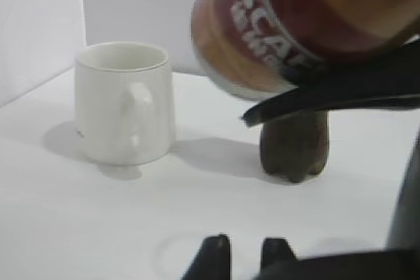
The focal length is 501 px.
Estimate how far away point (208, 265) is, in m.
0.100
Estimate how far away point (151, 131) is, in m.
0.430
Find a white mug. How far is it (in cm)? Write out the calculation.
Pixel: (123, 100)
Endpoints: (75, 104), (174, 104)
Span in the image = 174 - 75 = 99 px
Real span ≈ 8.4 cm
Distance from the camera = focal length · real span / span in the image = 501 · 8.4 / 99 = 42.5 cm
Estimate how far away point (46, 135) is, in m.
0.479
